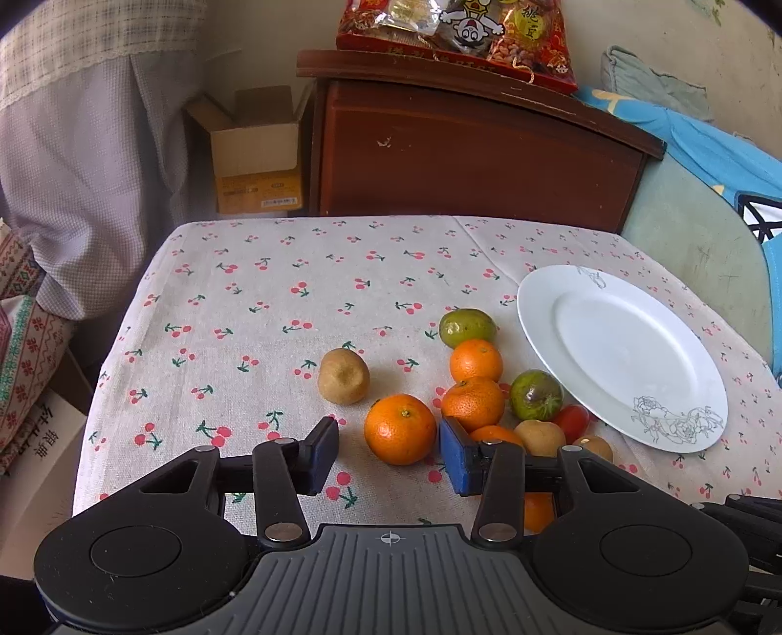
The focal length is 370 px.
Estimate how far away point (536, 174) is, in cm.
38.9
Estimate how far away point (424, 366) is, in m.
0.21
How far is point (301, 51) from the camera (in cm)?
25.4
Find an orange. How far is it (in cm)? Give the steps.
Pixel: (400, 429)
Opposite edges: (400, 393), (400, 466)
Span in the image = 466 − 393 = 73 px
True span ≈ 3.2 cm
Distance from the camera = focal length × true span ÷ span in the image = 370 × 3.2 ÷ 73 = 16.2 cm
